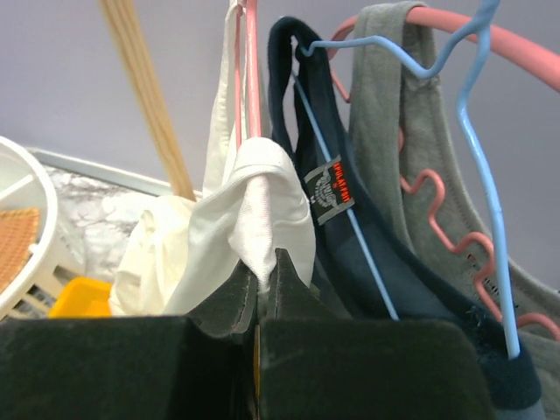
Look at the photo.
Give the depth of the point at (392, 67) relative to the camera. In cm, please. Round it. 20 centimeters
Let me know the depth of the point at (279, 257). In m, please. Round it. 0.13 meters
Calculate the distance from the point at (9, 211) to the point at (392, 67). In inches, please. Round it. 24 inches
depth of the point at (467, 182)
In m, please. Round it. 0.46 meters
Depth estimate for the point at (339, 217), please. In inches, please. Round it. 9 inches
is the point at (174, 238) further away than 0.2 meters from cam yes
